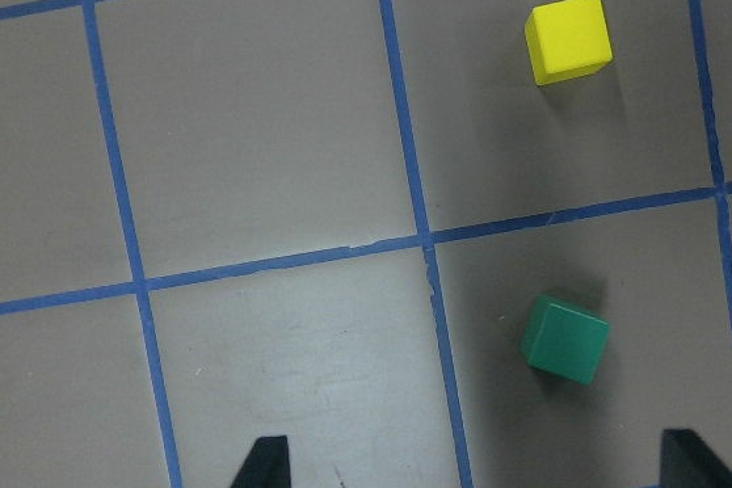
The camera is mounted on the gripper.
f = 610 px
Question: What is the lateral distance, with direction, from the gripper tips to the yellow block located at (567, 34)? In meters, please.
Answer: Roughly 0.089m to the right.

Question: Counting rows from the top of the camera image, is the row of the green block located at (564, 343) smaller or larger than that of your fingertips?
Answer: The row number is smaller for the green block located at (564, 343).

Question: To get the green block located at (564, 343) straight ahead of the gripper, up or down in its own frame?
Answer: Go down.

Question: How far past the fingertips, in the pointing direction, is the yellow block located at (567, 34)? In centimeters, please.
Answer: Looks like 30.1cm.

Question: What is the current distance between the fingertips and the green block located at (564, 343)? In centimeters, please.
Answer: I'd put it at 30.3cm.

